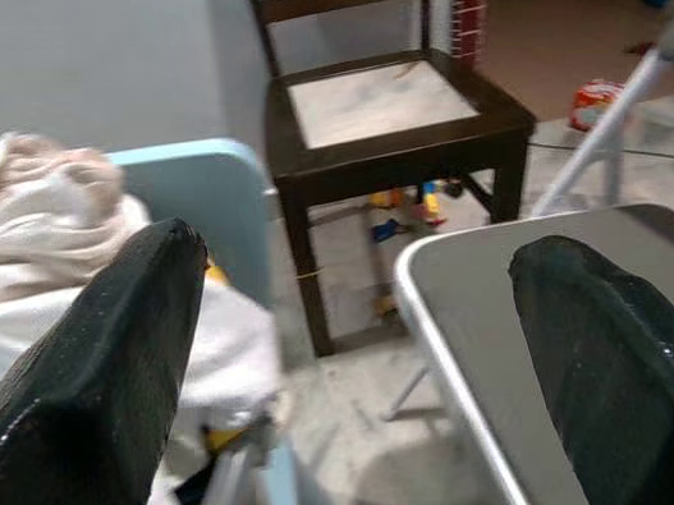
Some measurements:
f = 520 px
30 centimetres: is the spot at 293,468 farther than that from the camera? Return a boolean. true
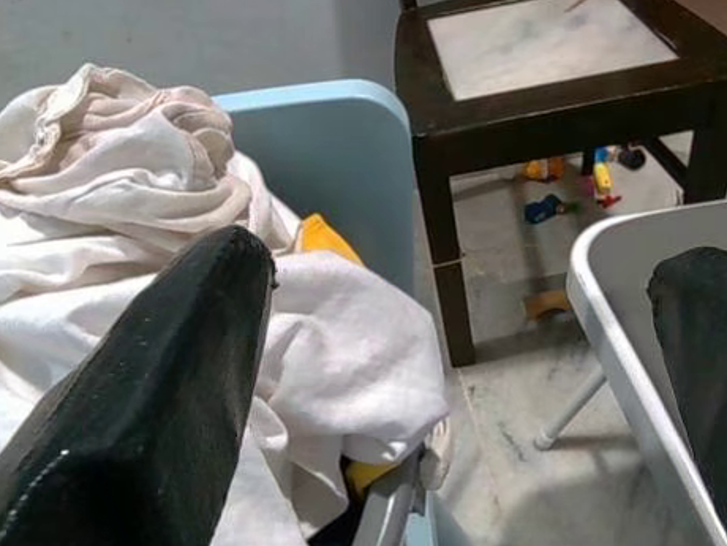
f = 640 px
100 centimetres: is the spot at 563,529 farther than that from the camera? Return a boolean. false
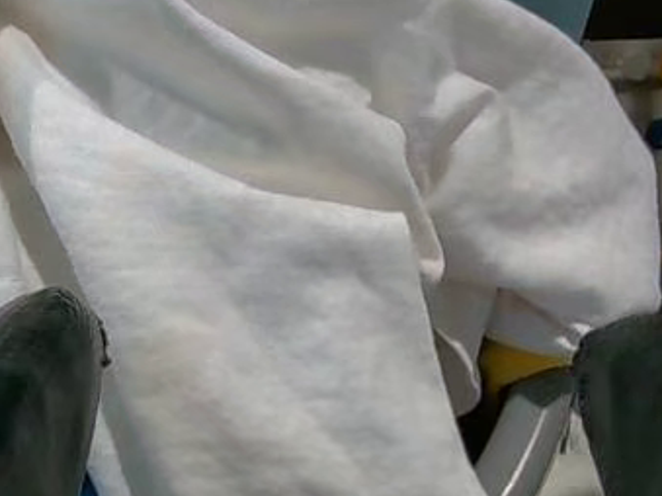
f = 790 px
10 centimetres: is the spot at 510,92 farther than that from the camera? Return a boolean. true
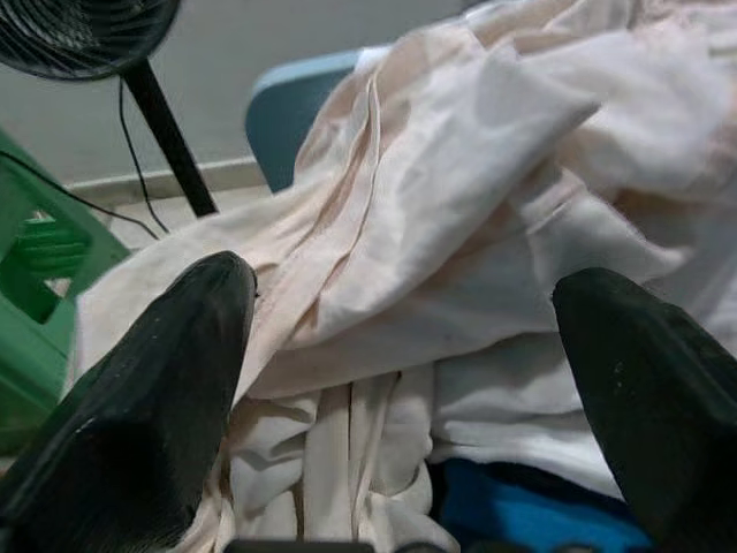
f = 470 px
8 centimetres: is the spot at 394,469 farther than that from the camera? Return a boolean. true
